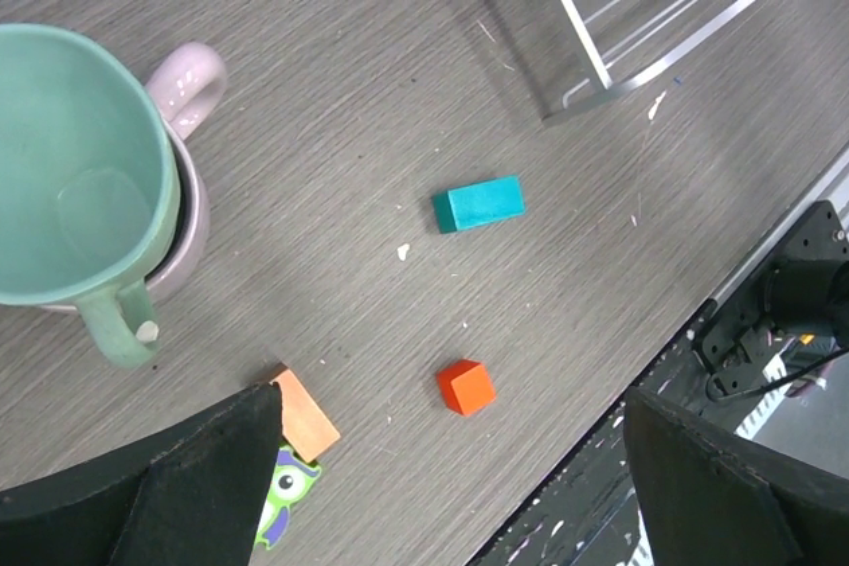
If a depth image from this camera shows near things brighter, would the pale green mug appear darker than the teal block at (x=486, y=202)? No.
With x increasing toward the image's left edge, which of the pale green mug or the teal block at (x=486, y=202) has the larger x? The pale green mug.
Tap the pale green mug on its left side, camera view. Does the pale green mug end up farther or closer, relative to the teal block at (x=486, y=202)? Closer.
